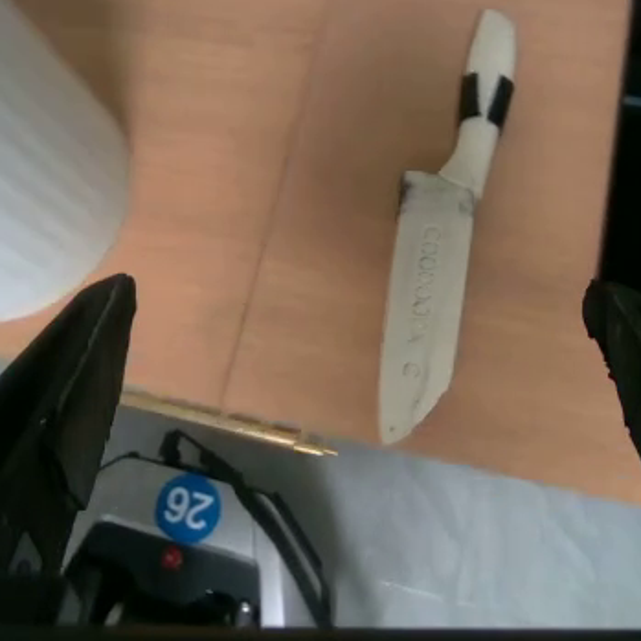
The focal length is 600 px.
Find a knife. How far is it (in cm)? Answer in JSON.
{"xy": [439, 197], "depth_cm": 34.4}
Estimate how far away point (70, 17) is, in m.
0.411
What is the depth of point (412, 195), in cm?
34.6
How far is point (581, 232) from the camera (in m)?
0.336
